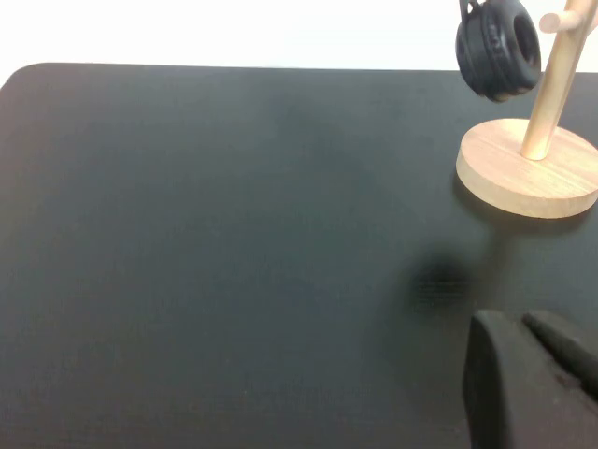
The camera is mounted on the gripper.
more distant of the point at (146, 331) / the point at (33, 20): The point at (33, 20)
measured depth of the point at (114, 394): 31.3 centimeters
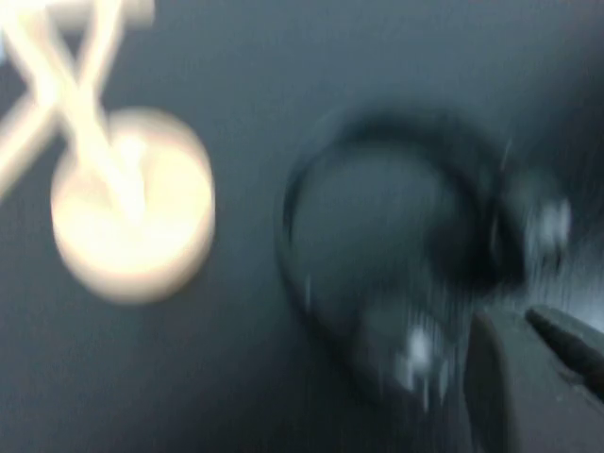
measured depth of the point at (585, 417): 7.8 centimeters
